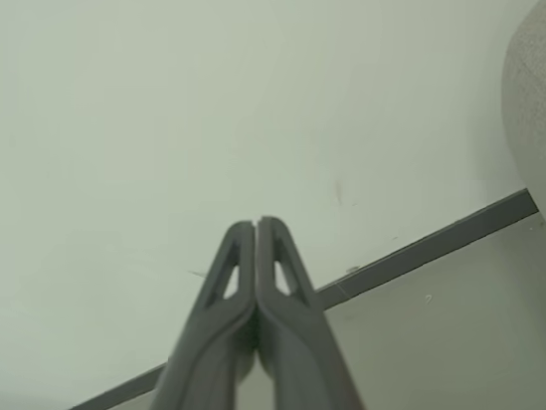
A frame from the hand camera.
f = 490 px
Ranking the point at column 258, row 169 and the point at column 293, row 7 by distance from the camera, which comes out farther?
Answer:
The point at column 258, row 169
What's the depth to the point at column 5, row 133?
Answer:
Approximately 60 cm
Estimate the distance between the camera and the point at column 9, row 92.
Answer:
Approximately 56 cm
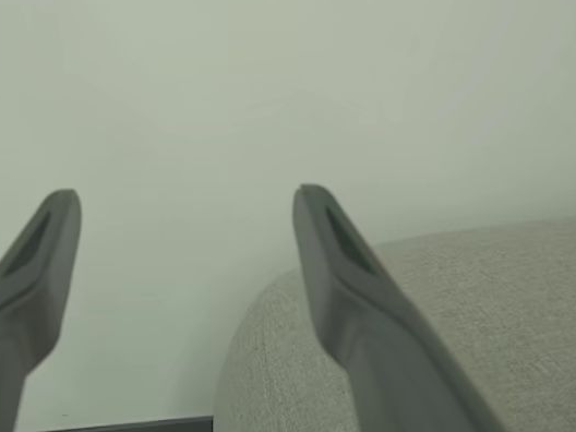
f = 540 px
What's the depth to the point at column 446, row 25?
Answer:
Approximately 41 cm
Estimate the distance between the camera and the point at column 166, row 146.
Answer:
Approximately 42 cm
